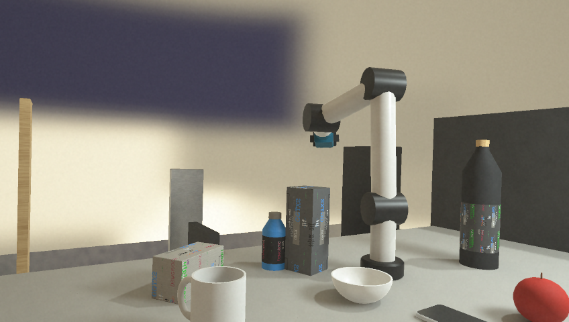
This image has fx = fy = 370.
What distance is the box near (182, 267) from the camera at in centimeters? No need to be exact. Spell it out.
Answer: Sixty-four centimetres
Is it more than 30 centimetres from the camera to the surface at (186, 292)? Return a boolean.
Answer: True
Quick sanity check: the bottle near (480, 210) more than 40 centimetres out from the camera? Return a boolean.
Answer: True
